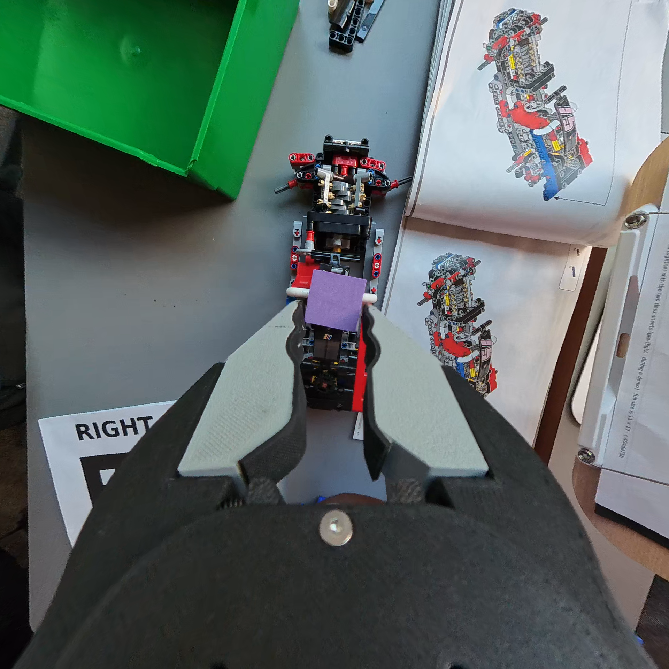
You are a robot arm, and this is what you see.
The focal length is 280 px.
What's the camera depth reading for the brick-built chassis @ (340, 202) (cm)?
25 centimetres.

i need the depth for the grey bench @ (145, 289)
Give it in cm.
30 centimetres.

How far is the open instruction booklet @ (507, 145) from me, looking through this camera (cm)?
24 centimetres.

